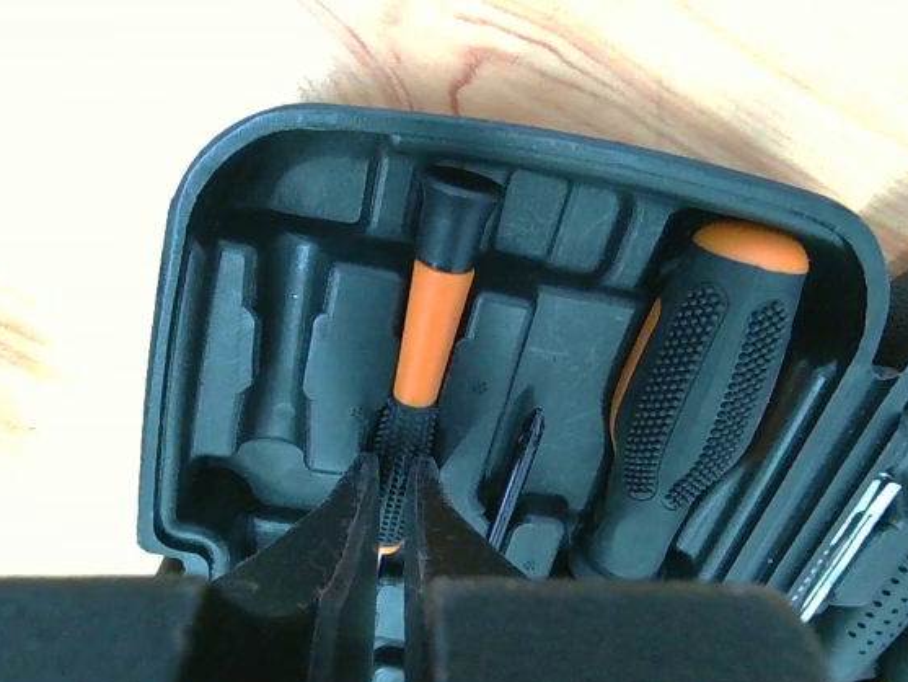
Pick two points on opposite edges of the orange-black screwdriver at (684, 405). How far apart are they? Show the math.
True size: about 3.0 cm
Edges: (620, 379), (751, 434)
Apparent size = sqrt((751 - 620)^2 + (434 - 379)^2) = 142 px
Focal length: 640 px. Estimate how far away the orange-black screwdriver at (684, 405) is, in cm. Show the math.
Depth = focal length * true size / apparent size = 640 * 3.0 / 142 = 13.5 cm
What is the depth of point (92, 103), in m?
0.126
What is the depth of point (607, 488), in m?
0.157
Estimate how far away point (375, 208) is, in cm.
12.4
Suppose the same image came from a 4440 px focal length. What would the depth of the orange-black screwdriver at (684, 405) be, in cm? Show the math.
Depth = focal length * true size / apparent size = 4440 * 3.0 / 142 = 93.8 cm
